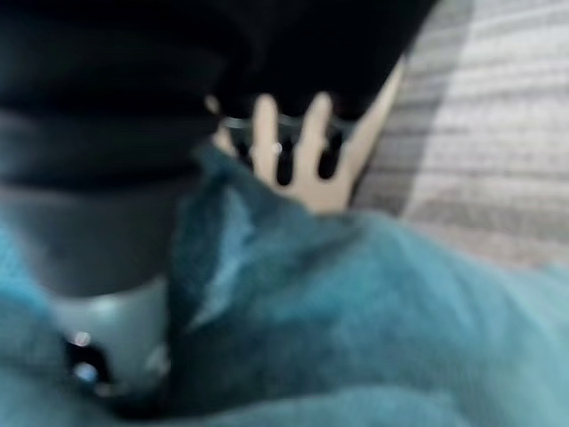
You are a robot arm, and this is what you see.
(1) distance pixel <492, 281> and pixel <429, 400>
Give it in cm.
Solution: 7.3 cm
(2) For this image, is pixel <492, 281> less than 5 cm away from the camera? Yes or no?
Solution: no
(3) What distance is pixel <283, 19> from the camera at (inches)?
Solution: 2.7 in
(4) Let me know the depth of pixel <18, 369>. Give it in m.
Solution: 0.061 m
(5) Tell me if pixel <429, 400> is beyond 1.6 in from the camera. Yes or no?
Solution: yes
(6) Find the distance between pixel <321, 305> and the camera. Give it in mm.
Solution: 97 mm
